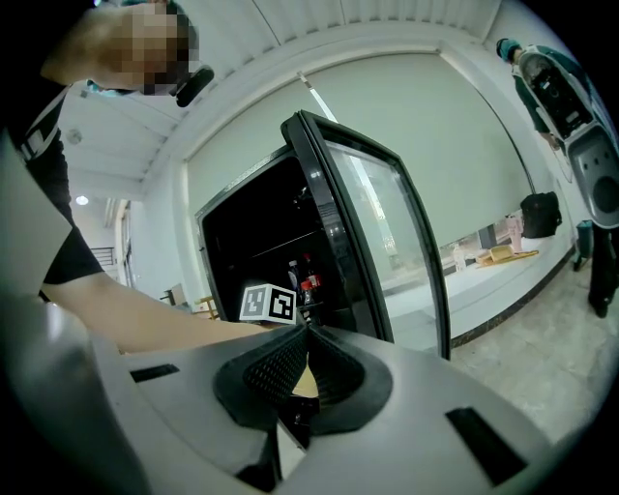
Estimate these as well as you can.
farther of pixel [362, 262] and pixel [210, 297]: pixel [210, 297]
farther of pixel [291, 145] and pixel [324, 132]: pixel [291, 145]
farther of pixel [271, 290] and pixel [368, 119]: pixel [368, 119]
depth at pixel [424, 255]: 371 mm
direct distance pixel [362, 262]–pixel [210, 297]: 923 mm
